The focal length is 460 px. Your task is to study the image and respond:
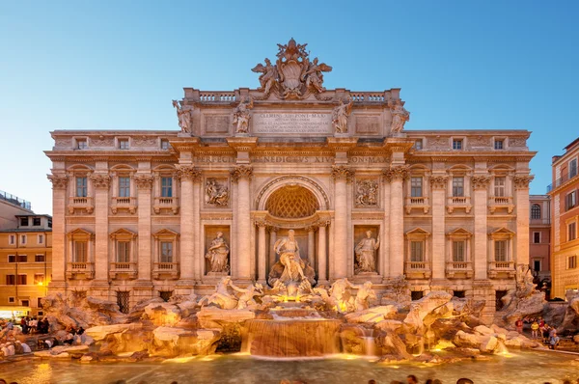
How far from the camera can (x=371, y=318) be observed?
21766 millimetres

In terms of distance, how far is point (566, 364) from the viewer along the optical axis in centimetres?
1827

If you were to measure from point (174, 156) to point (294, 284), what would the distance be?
1130cm

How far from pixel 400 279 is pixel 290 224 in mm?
7773

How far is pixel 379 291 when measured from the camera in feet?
92.1

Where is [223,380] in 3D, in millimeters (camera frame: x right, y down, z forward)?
(-2266, 6467, 15773)

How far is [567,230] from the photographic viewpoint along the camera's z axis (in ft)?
119

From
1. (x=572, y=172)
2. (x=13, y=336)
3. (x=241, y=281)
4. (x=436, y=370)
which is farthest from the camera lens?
(x=572, y=172)

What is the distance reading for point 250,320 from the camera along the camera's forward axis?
2077cm

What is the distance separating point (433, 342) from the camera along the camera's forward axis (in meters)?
21.7

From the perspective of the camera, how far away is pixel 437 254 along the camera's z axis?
29375mm

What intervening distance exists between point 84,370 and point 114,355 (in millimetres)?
2262

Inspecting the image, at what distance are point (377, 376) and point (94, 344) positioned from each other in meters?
14.2

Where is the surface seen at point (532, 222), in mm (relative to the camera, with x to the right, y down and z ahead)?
(24920, 3121, 47250)

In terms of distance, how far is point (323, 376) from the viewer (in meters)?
16.3

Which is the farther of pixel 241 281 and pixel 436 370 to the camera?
pixel 241 281

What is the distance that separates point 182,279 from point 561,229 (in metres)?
30.4

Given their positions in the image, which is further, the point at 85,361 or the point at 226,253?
the point at 226,253

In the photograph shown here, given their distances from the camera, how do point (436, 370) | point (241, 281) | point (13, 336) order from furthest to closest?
point (241, 281) → point (13, 336) → point (436, 370)

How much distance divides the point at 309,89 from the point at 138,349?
1809 cm

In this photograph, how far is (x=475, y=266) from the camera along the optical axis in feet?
96.4

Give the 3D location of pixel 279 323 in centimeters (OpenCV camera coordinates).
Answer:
(-44, 571, 1995)

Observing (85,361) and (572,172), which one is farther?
(572,172)
